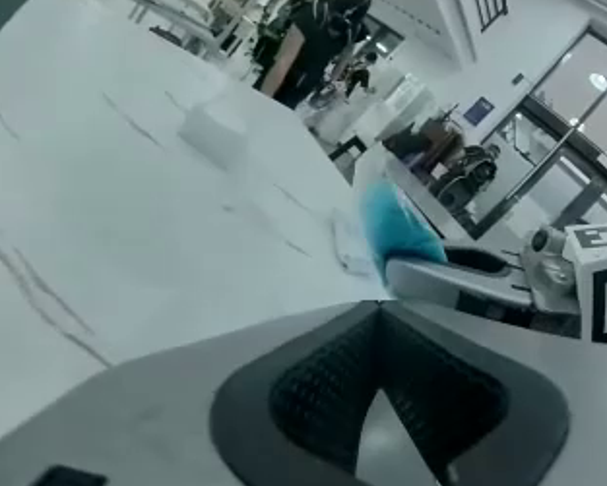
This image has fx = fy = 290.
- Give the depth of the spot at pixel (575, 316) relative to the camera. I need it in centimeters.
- It's roughly 13.5 centimeters from the lens.
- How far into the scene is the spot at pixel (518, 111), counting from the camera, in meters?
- 3.363 meters or so.
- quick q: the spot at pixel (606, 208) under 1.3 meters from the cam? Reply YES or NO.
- NO
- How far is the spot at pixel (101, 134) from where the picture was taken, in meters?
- Maybe 0.269 meters.
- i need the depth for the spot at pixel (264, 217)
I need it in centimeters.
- Roughly 38.4 centimeters from the viewpoint.
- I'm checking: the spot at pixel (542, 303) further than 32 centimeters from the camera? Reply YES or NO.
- NO
